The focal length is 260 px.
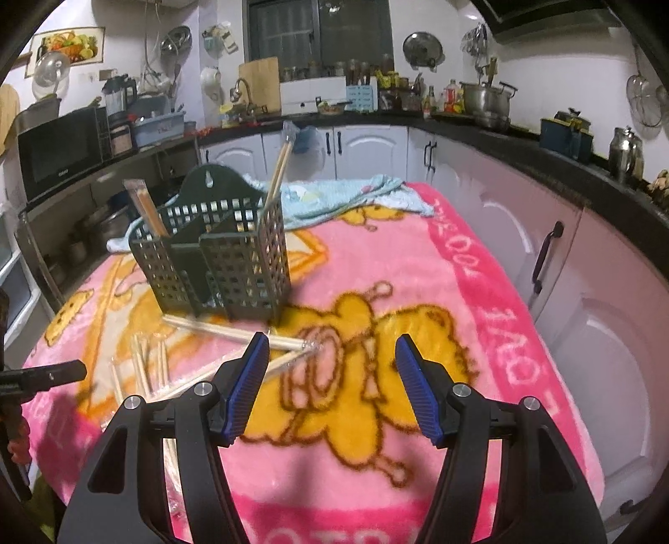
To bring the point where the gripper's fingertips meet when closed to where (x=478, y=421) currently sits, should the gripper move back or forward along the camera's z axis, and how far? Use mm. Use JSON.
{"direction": "back", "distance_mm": 71}

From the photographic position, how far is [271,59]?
1.376m

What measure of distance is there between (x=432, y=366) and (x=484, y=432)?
38mm

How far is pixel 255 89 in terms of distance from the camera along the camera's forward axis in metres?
1.501

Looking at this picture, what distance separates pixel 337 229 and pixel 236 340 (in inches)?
10.44

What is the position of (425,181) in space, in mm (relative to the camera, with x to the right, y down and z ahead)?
(412, -415, 1033)

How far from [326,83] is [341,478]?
2.064 meters

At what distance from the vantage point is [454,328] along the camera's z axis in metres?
0.244

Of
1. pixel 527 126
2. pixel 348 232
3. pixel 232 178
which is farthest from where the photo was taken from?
pixel 527 126

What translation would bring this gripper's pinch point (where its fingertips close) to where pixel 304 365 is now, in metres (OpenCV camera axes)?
(-0.027, 0.047, 0.096)

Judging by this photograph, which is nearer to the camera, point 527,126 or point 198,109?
point 527,126

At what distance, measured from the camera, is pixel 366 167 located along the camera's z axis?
1351 mm

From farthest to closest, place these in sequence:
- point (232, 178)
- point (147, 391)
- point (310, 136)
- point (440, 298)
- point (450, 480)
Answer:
point (310, 136) > point (440, 298) > point (232, 178) > point (147, 391) > point (450, 480)

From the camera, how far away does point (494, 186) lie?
45.8cm

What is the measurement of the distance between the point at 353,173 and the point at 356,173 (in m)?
0.017

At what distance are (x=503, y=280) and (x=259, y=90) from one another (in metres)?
2.006

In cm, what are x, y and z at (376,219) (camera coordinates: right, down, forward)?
(8.3, -10.4, 46.6)

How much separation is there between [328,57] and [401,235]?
6.232 feet

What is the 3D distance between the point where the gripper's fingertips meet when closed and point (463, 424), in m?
0.080

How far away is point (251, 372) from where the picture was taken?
0.091m

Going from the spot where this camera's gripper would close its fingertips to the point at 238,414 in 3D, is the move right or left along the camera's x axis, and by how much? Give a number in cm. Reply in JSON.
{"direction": "left", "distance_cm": 3.2}

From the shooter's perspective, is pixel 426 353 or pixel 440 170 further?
pixel 440 170

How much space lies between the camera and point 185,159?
4.377 ft

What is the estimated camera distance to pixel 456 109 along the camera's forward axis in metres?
1.168

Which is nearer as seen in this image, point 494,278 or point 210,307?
point 210,307

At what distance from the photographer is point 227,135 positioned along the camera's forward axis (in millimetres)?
1280

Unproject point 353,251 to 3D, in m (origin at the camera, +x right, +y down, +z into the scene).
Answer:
(0.031, -0.035, 0.377)
